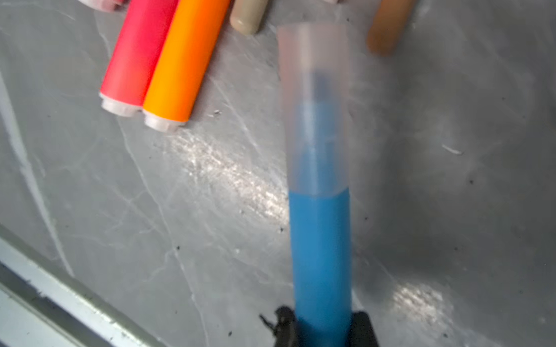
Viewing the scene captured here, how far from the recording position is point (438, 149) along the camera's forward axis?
11.5 cm

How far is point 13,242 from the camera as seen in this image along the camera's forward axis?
0.165 metres

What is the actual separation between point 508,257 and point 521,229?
10 mm

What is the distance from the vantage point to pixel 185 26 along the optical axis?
0.116 meters

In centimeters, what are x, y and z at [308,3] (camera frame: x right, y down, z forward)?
(1.2, -5.8, 11.8)

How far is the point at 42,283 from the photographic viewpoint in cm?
16.3

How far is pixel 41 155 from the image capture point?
0.155 metres

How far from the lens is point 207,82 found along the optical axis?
13.2cm

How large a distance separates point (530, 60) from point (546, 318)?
87mm

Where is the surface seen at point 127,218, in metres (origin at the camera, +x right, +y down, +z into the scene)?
(-0.060, 0.016, 0.150)

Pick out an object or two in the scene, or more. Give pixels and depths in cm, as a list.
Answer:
- blue pen (319, 243): 7.9 cm

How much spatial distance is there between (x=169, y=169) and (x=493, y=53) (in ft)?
0.415

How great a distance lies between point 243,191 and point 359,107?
53 millimetres

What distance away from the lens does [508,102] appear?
106 millimetres

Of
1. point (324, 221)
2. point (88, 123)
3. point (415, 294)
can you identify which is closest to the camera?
point (324, 221)

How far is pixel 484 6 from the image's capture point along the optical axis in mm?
103

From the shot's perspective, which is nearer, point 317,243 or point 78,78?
point 317,243

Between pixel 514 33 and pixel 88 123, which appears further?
pixel 88 123
